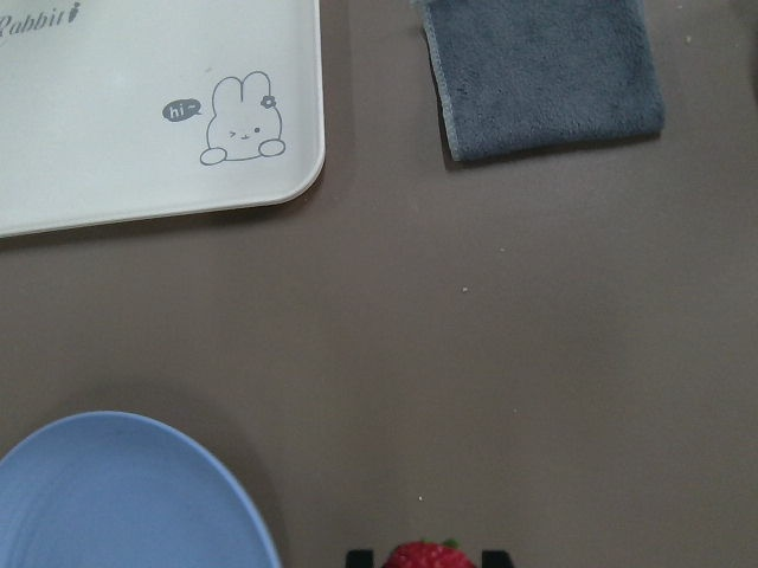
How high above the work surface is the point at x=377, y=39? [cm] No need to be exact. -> ~0 centimetres
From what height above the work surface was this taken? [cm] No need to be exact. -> ~32 centimetres
